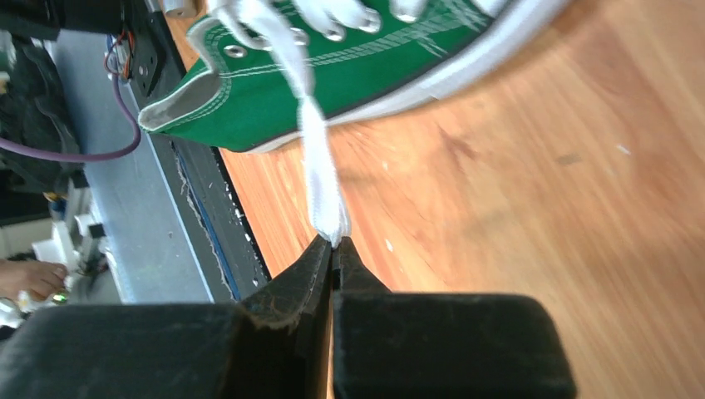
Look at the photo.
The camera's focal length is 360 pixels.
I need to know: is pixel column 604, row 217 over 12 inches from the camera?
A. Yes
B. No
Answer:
B. No
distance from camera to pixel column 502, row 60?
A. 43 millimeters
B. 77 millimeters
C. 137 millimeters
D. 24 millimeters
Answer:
C. 137 millimeters
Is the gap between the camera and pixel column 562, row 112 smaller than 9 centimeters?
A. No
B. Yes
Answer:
A. No
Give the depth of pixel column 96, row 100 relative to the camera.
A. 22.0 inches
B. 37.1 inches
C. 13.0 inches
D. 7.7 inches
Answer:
A. 22.0 inches
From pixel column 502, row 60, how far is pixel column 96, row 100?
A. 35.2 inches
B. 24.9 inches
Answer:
B. 24.9 inches
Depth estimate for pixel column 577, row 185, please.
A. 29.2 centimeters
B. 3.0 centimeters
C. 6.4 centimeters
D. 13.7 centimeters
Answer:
D. 13.7 centimeters
